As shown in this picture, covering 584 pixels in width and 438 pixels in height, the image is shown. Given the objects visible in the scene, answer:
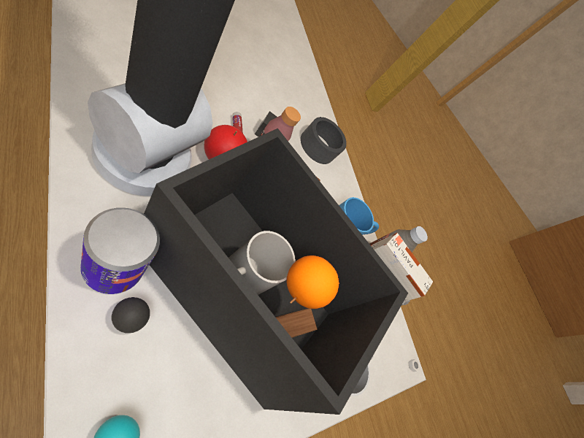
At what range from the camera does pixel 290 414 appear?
47.3 cm

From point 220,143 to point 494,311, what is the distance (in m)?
2.16

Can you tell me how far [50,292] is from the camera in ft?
1.26

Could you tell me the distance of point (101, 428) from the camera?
33.4 centimetres

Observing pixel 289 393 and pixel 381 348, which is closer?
pixel 289 393

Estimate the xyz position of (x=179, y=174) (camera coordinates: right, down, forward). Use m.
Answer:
(-0.121, -0.047, 0.346)

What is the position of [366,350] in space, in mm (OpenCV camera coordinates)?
(88, 154, 381)

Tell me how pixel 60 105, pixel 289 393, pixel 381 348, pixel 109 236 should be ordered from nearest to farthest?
pixel 109 236 → pixel 289 393 → pixel 60 105 → pixel 381 348

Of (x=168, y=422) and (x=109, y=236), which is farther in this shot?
(x=168, y=422)

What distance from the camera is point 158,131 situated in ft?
1.30

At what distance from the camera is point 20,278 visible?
2.860 ft

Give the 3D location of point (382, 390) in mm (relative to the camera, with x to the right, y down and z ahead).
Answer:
(162, 305, 576)

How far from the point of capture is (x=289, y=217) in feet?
1.70

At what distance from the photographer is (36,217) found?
949 mm

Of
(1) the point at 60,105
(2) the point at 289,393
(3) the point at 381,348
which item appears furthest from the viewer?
(3) the point at 381,348

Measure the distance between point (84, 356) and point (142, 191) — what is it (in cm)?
22.6

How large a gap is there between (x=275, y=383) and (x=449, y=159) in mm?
2654

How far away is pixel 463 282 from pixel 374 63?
5.898 feet

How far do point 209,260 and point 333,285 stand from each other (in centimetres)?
15.7

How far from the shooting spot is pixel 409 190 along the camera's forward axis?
82.51 inches

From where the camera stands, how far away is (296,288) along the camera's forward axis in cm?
40.4

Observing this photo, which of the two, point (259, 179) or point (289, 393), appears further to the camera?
point (259, 179)

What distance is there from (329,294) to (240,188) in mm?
253
